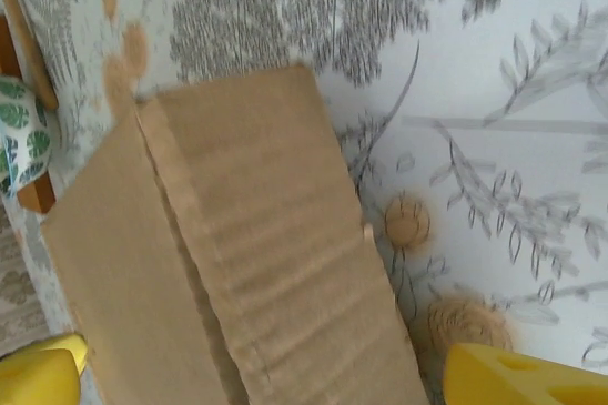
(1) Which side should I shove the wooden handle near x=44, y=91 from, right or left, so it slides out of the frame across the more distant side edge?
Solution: left
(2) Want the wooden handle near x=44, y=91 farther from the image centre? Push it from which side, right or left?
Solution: right
